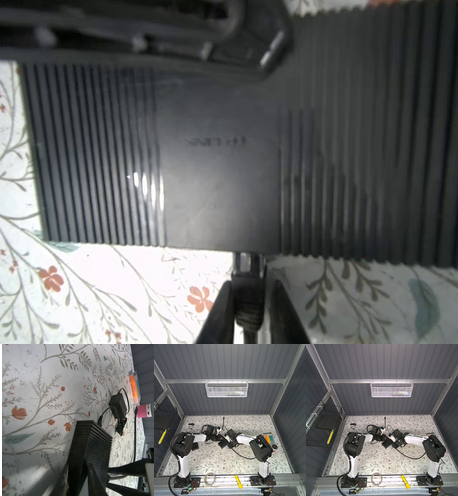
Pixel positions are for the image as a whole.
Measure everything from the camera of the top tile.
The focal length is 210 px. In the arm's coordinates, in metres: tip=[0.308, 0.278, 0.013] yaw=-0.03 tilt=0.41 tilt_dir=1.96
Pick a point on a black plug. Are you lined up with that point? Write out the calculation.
Black plug: pixel (249, 298)
Spot straight below the gripper: (251, 292)
Error right in the image ≈ 0.001 m
Error up in the image ≈ 0.007 m (measured parallel to the ground, though from here the point appears below the landing spot)
Image right, in the arm's axes = (cos(yaw), sin(yaw)) = (cos(-0.03), sin(-0.03)) = (1.000, -0.030)
Image up, in the arm's axes = (-sin(yaw), cos(yaw)) = (0.030, 1.000)
Move = error right * image right + error up * image up = 0.001 * (1.000, -0.030) + 0.007 * (0.030, 1.000) = (0.001, 0.007) m
Target = tip + move = (0.308, 0.278) + (0.001, 0.007) = (0.309, 0.285) m
Distance to move = sqrt(0.001^2 + 0.007^2) = 0.007 m
Lined up (within 0.02 m)? 0.007 < 0.02, so yes
